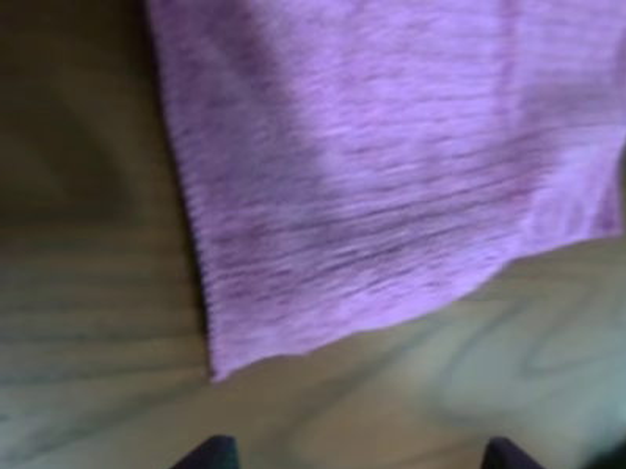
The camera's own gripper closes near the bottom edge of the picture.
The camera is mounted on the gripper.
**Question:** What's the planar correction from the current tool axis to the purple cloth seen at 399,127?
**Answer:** right: 0.6 in; up: 1.6 in

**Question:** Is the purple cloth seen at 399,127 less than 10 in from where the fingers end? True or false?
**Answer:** true

